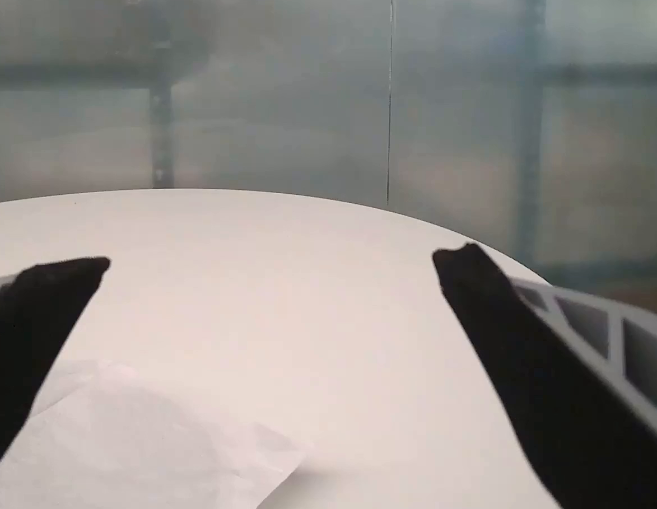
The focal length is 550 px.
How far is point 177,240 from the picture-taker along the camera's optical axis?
69.5 cm

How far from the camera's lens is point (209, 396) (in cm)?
39.3

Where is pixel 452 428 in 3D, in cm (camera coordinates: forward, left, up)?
(37.3, -8.0, -11.1)

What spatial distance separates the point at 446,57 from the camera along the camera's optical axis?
1.02 m

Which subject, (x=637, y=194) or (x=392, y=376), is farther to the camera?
(x=637, y=194)

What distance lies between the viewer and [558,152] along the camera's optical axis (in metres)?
1.12

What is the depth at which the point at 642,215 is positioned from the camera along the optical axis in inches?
47.45

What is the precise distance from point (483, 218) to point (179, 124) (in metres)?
0.64

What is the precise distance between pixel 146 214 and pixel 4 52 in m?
0.48

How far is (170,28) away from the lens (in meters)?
0.94

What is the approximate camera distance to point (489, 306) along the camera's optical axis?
0.335ft

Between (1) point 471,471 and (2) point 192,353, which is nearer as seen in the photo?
(1) point 471,471

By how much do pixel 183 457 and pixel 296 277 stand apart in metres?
0.30

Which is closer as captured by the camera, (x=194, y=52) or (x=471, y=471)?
(x=471, y=471)

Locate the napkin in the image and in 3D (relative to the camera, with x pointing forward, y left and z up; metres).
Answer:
(117, 503), at (0.292, 0.108, -0.134)

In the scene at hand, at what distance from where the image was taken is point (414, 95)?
1.04 metres

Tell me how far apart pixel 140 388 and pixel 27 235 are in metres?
0.43

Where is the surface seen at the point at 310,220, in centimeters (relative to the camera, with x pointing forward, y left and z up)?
(79.5, 2.4, 4.6)
